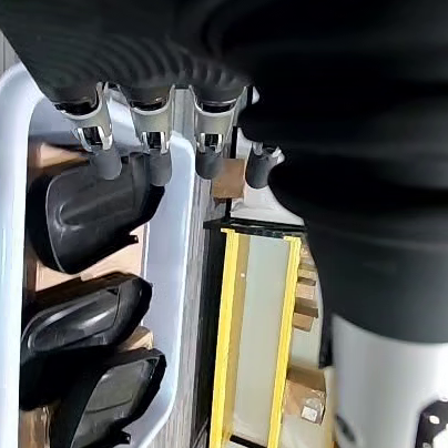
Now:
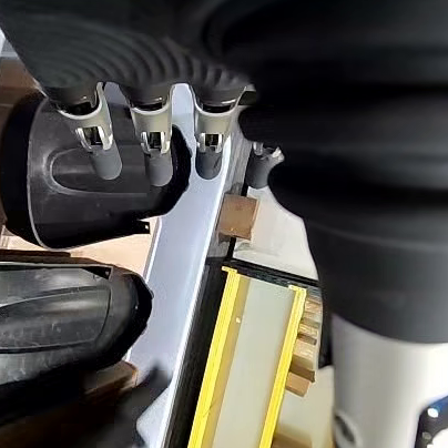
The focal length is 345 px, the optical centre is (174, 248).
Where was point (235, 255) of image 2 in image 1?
[233, 214]
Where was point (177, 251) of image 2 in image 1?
[170, 242]
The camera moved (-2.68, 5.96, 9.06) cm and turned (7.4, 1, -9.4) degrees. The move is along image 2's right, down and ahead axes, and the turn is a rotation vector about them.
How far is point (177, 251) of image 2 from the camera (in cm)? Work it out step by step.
Same point in image 1: (170, 242)
Lens distortion: small
Without the rotation = (170, 242) rotated by (-7.4, -1, 9.4) degrees = (161, 285)
Shift in y = 285 − 251 = 34 px
Pixels from centre = 285 − 248 = 37 px
Depth = (focal length × move down − pixels from centre × move ahead) ÷ shift = (345 × 5.96 − 37 × 9.06) ÷ 34 = (2056.2 − 335.22) ÷ 34 = 1720.98 ÷ 34 = 50.6 cm
